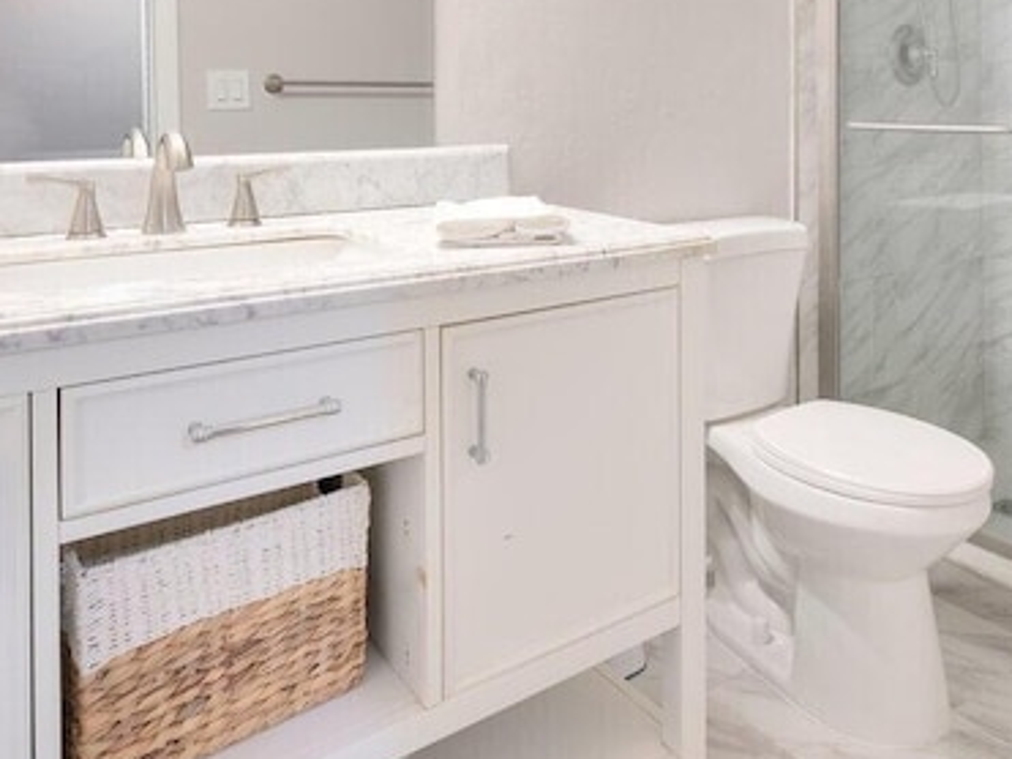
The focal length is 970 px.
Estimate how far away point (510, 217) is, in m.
1.33
